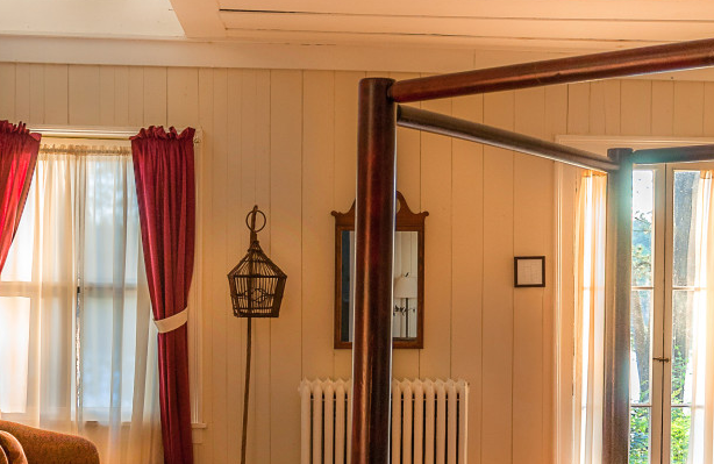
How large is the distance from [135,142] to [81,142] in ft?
1.19

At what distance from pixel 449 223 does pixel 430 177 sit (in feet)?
0.96

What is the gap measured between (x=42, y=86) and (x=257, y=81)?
1.22 m

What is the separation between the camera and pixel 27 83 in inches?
185

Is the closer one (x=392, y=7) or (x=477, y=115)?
(x=392, y=7)

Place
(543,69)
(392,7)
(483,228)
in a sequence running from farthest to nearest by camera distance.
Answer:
(483,228) → (392,7) → (543,69)

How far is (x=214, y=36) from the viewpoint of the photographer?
15.3ft

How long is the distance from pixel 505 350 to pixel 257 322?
1448 mm

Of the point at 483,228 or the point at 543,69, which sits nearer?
the point at 543,69

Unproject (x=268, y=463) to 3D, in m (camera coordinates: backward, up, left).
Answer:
(-4.69, -1.33, 0.51)

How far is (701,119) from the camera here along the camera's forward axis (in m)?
4.89

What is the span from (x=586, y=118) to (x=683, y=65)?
11.4ft

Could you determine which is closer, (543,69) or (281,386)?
(543,69)

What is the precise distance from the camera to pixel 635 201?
4.87m

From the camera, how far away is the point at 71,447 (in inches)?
169

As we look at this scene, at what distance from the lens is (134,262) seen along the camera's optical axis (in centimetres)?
470

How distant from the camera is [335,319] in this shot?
470cm

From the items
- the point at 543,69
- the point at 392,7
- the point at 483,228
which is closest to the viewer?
the point at 543,69

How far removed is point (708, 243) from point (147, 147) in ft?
10.7

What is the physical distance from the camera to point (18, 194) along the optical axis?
4541 millimetres

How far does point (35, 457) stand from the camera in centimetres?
418

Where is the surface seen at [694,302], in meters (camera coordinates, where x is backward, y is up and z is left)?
(-4.81, -0.41, -1.96)

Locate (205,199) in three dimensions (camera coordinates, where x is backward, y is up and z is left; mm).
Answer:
(-4715, 186, 870)
